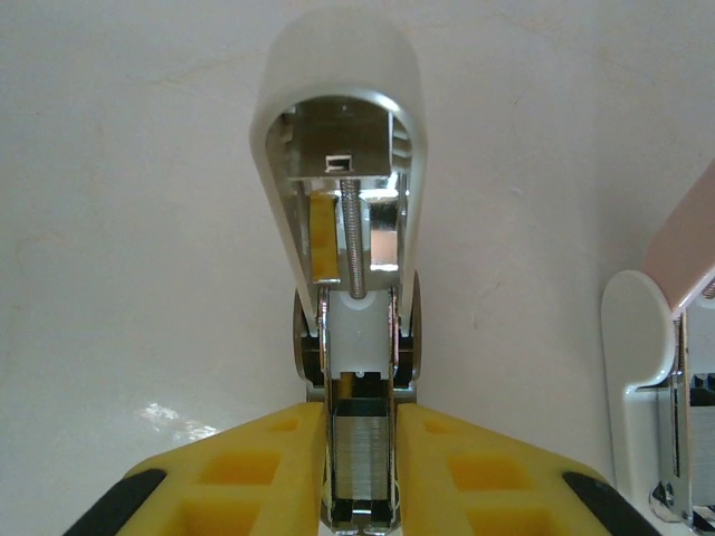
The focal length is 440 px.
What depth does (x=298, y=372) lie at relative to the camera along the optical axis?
9.7cm

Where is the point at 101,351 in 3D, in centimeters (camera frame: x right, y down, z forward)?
(-7.0, 2.3, 12.0)

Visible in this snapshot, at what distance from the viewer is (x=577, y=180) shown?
0.377ft

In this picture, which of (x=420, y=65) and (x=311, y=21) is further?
(x=420, y=65)

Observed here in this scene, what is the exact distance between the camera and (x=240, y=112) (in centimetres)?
12.1

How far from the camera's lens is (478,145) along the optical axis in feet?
0.382

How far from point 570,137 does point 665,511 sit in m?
0.094

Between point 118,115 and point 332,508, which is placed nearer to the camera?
point 332,508

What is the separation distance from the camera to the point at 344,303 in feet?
0.308

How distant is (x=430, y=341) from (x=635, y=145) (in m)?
0.074

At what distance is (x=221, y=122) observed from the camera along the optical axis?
0.121 m

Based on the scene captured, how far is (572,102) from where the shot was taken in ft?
0.379

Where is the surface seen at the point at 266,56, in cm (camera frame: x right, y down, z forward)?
(-2.5, -5.9, 12.1)

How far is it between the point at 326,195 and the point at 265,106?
2.2 centimetres

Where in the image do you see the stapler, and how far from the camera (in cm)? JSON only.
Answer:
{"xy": [346, 123], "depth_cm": 5.7}

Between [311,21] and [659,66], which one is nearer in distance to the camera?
[311,21]

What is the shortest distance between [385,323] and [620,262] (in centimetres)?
6.7

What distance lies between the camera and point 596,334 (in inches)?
4.45
